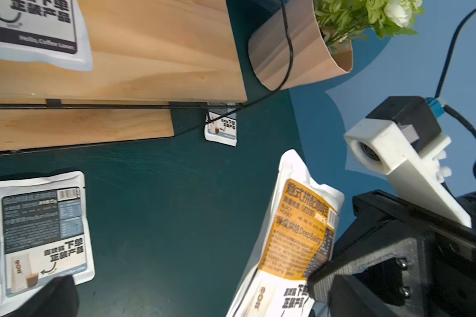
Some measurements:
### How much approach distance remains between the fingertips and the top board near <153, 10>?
approx. 20.8 centimeters

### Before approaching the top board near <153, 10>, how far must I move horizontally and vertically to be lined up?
left: 4.7 centimeters, then up: 6.3 centimeters

